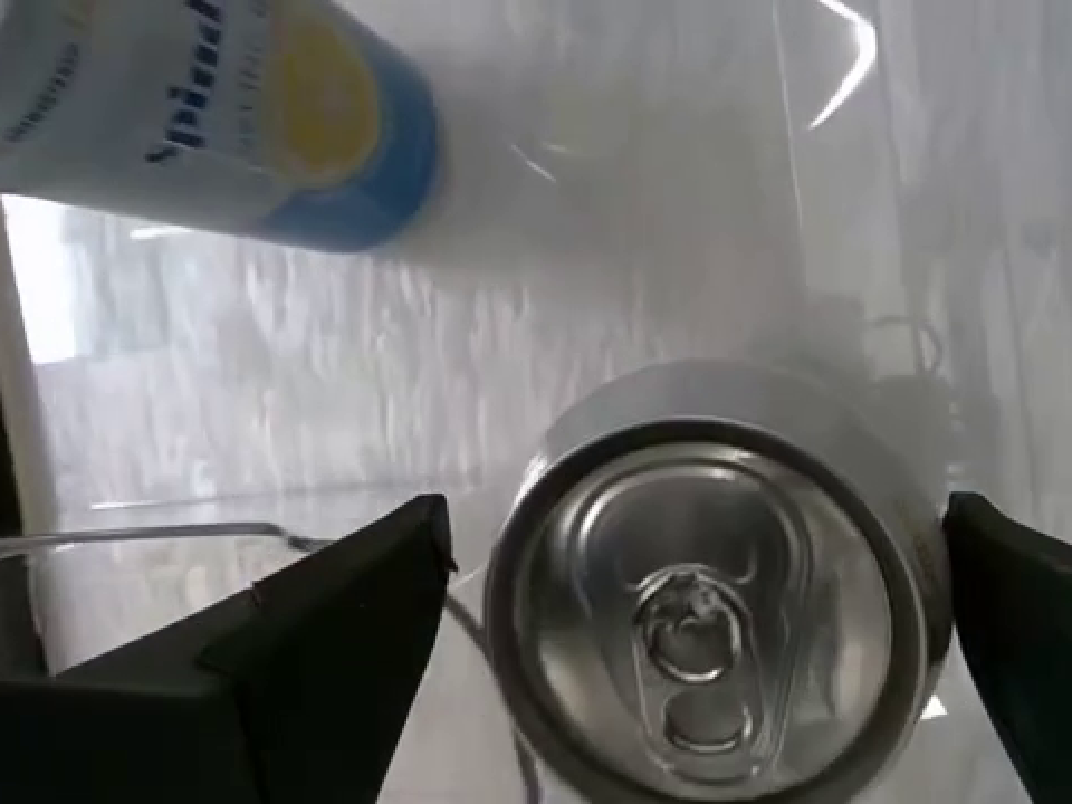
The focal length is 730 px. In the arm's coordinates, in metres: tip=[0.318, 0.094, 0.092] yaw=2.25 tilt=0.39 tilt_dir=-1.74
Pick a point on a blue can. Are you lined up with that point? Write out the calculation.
Blue can: at (700, 586)
Spot straight below the gripper: (699, 535)
Gap right in the picture ≈ 0.003 m
Gap up in the picture ≈ -0.003 m
Picture right, in the arm's axes = (cos(yaw), sin(yaw)) = (cos(2.25), sin(2.25)) = (-0.628, 0.778)
Picture up, in the arm's axes = (-sin(yaw), cos(yaw)) = (-0.778, -0.628)
Move = gap right × picture right + gap up × picture up = 0.003 × (-0.628, 0.778) + (-0.003) × (-0.778, -0.628) = (0.000, 0.004) m
Target = tip + move = (0.318, 0.094) + (0.000, 0.004) = (0.318, 0.098) m
Length of the move = √(0.000² + 0.004²) = 0.004 m
Lined up (within 0.02 m)? 0.004 < 0.02, so yes
